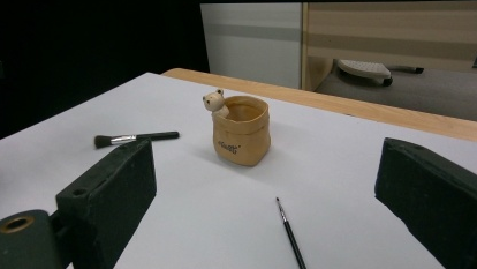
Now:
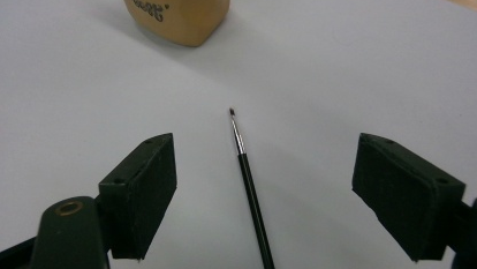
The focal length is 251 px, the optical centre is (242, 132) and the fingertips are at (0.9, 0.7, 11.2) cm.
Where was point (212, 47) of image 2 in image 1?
[263, 166]
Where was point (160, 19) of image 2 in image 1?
[235, 152]
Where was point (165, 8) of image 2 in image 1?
[238, 147]
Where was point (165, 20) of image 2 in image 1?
[237, 153]
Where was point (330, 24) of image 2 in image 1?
[334, 148]
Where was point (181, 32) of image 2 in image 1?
[245, 159]
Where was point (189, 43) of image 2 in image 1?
[250, 164]
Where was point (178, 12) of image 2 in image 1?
[245, 148]
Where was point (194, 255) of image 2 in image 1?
out of view
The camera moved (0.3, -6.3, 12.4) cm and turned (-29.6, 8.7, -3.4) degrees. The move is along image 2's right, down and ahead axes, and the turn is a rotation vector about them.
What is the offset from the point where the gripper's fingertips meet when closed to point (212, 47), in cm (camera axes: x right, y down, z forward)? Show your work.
Same point in image 1: (263, 166)
Lens distortion: small
With the camera's turn undone = (263, 166) rotated by (29.6, -8.7, 3.4) degrees = (226, 31)
Parallax in y = 31 − 47 = -16 px
Pixels from centre = 31 − 132 = -101 px
Depth = (focal length × move down − pixels from centre × move ahead) ÷ parallax = (251 × (-6.3) − (-101) × 12.4) ÷ (-16) = (-1581.3 − (-1252.4)) ÷ (-16) = -328.9 ÷ (-16) = 20.6 cm
Right of the camera = (x − centre x) × depth ÷ focal length = (212 − 242) × 20.6 ÷ 251 = -2.5 cm
Down from the camera = (y − centre y) × depth ÷ focal length = (47 − 132) × 20.6 ÷ 251 = -7.0 cm
From the fingertips = (right, down, depth) − fingertips = (-2.5, -7.0, 20.6) − (0.9, 0.7, 11.2) = (-3.4, -7.7, 9.4) cm
If I closed now, would that point be between the fingertips? no
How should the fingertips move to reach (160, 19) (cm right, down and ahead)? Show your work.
Same point in image 1: (235, 152)
Lens distortion: small
With the camera's turn undone = (235, 152) rotated by (29.6, -8.7, 3.4) degrees = (196, 12)
Parallax in x = 196 − 160 = 36 px
Pixels from centre = 196 − 242 = -46 px
Depth = (focal length × move right − pixels from centre × move ahead) ÷ parallax = (251 × 0.3 − (-46) × 12.4) ÷ 36 = (75.3 − (-570.4)) ÷ 36 = 645.7 ÷ 36 = 17.9 cm
Right of the camera = (x − centre x) × depth ÷ focal length = (160 − 242) × 17.9 ÷ 251 = -5.8 cm
Down from the camera = (y − centre y) × depth ÷ focal length = (19 − 132) × 17.9 ÷ 251 = -8.1 cm
From the fingertips = (right, down, depth) − fingertips = (-5.8, -8.1, 17.9) − (0.9, 0.7, 11.2) = (-6.7, -8.8, 6.7) cm
If I closed now, would that point be between the fingertips? no
